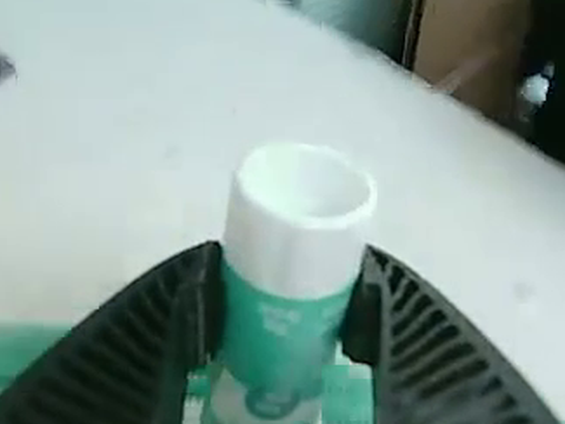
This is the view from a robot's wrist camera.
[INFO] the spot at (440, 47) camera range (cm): 124.0
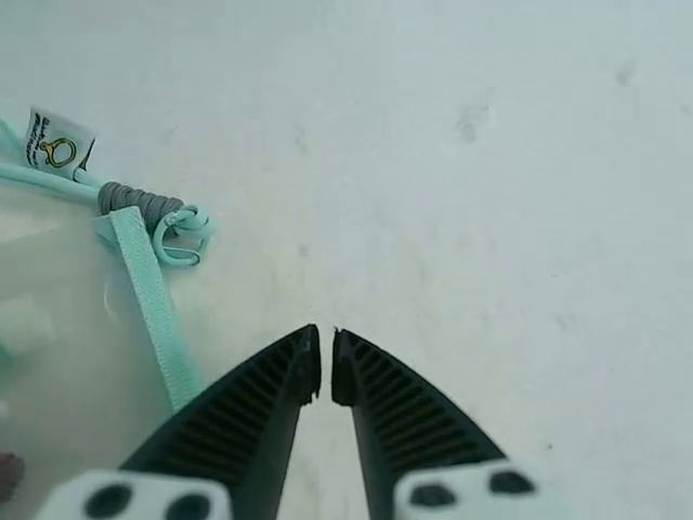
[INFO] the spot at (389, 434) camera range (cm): 9.0
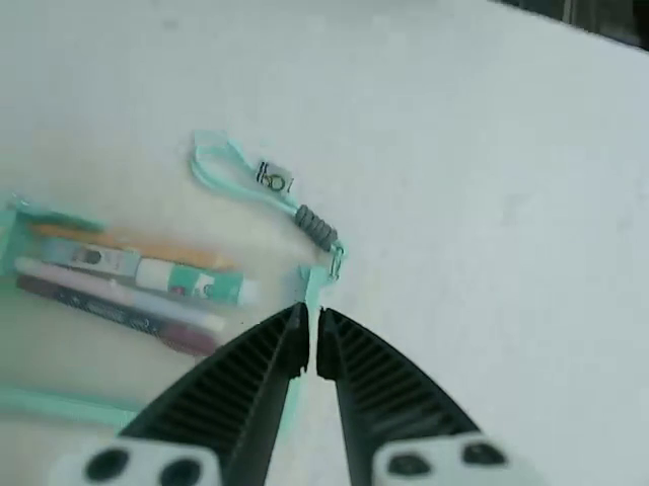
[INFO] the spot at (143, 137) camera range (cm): 35.2
